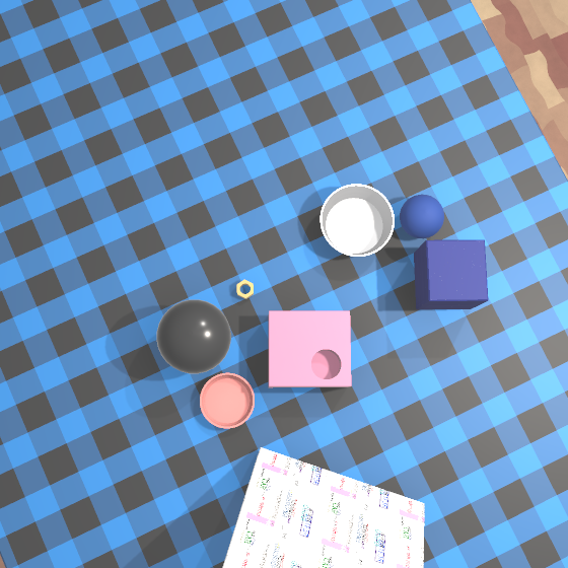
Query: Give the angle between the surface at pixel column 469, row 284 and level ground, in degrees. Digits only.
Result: 0
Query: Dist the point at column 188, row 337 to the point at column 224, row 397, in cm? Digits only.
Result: 8.8
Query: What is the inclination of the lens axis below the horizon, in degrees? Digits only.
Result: 81
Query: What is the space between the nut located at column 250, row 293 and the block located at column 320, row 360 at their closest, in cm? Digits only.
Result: 2.5
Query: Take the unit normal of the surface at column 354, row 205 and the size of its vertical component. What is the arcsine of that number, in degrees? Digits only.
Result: 90
